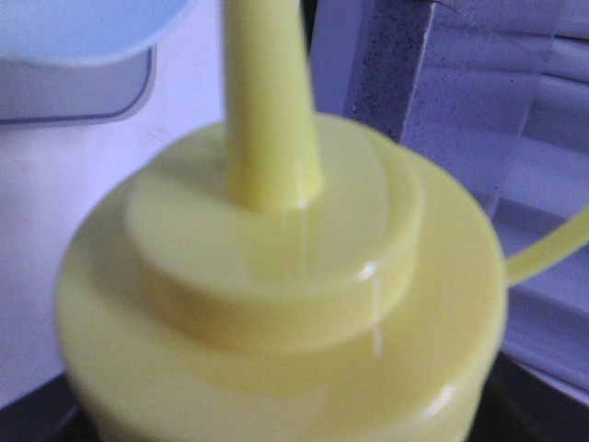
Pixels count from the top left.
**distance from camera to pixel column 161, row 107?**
Looks like 24.6 cm.

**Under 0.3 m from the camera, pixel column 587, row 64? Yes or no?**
no

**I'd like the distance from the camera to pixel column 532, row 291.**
Its depth is about 88.1 cm.

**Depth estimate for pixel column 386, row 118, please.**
29.8 cm, roughly.

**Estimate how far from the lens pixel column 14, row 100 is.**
Looks like 15.0 cm.

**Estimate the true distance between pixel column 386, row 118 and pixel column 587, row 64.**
Approximately 64.5 cm.

